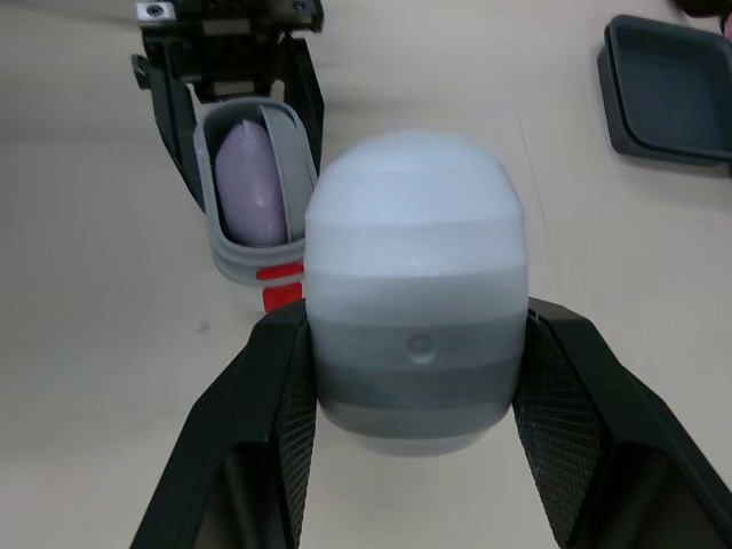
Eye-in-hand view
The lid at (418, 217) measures 4.0 cm across.
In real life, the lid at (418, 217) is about 5.8 cm long.
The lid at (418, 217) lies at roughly 7.7 cm from the camera.
